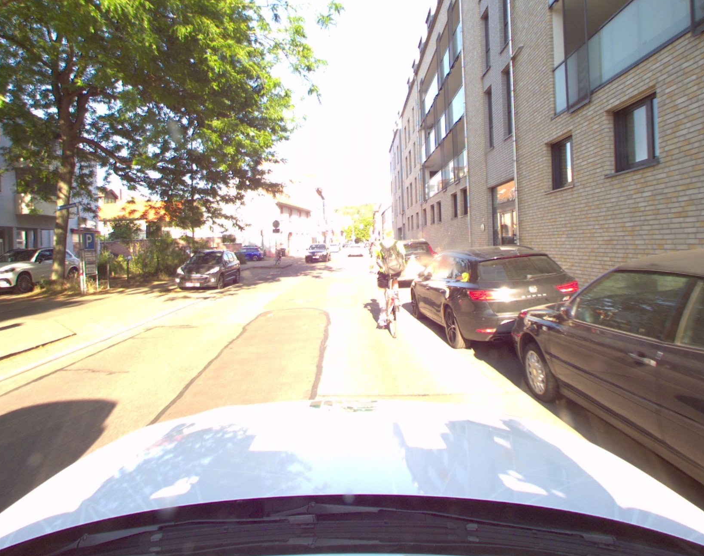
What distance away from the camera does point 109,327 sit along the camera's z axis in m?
8.60

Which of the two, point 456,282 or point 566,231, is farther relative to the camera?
point 566,231

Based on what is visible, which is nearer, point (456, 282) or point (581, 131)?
point (456, 282)

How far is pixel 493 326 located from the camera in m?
5.45

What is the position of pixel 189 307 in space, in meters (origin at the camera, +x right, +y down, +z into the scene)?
(-4.47, 0.78, 11.39)

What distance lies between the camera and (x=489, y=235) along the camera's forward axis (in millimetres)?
15953

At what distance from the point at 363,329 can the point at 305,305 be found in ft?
11.5

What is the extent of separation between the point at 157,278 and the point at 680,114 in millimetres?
18951

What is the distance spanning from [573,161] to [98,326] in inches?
430

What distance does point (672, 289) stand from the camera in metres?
2.64

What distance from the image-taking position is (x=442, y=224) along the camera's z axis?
24025 millimetres

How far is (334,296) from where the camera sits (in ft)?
40.8

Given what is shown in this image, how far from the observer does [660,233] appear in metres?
6.88

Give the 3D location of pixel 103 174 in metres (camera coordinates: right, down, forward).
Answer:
(-11.73, -4.81, 18.87)

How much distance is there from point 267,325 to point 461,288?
3852 millimetres

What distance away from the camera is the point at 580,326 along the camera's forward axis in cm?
341

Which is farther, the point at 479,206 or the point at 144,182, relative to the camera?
the point at 144,182

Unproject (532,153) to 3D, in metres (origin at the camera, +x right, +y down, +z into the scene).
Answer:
(4.97, -3.41, 11.41)

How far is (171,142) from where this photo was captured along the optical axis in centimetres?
979

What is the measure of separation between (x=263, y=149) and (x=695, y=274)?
11593 millimetres

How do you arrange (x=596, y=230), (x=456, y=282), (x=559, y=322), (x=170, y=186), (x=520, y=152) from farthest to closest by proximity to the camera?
(x=170, y=186) > (x=520, y=152) > (x=596, y=230) > (x=456, y=282) > (x=559, y=322)

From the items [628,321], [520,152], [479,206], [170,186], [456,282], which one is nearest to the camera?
[628,321]

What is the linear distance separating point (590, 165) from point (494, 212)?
7.08 meters
